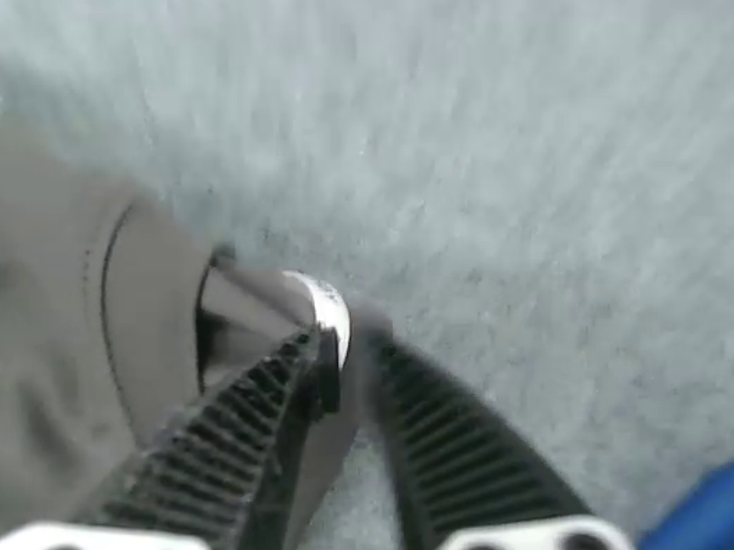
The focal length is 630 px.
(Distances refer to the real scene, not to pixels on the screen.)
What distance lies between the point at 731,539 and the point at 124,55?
231 millimetres

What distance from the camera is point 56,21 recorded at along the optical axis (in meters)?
0.18

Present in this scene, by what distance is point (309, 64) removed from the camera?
19.2 centimetres

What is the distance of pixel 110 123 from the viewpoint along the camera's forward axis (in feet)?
0.61

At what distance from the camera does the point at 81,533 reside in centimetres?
7.6

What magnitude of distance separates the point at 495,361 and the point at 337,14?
119 mm

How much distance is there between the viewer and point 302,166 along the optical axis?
0.633ft

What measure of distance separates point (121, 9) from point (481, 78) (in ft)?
0.36

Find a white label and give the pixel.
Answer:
(326, 312)

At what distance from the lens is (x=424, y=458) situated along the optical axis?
0.10 m

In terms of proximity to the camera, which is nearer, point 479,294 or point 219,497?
point 219,497

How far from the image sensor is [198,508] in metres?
0.08

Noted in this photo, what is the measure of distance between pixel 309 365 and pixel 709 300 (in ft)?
0.50

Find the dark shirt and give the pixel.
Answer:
[35,309]

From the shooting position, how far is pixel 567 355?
0.668 feet

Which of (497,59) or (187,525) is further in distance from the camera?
(497,59)

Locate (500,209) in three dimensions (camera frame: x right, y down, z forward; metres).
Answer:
(0.042, -0.021, 0.200)

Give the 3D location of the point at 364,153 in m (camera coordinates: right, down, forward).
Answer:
(-0.001, -0.038, 0.195)
